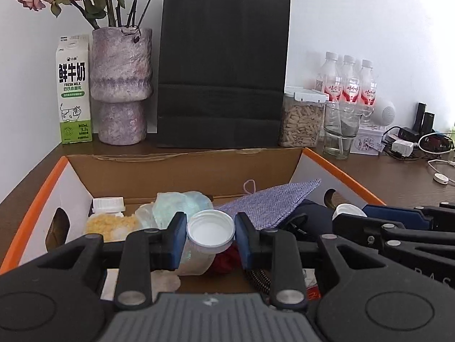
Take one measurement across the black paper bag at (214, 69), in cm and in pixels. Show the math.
Actual size ≈ 25.0 cm
Endpoints: (158, 65), (285, 75)
Size in the image = √((285 - 158)² + (75 - 65)²) = 127 px
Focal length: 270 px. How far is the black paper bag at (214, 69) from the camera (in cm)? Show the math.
Depth = focal length · actual size / size in the image = 270 · 25.0 / 127 = 53.1 cm
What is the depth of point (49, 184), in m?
0.232
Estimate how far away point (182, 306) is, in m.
0.056
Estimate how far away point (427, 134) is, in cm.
67.5
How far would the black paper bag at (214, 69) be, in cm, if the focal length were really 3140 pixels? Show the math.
Depth = focal length · actual size / size in the image = 3140 · 25.0 / 127 = 618.1 cm
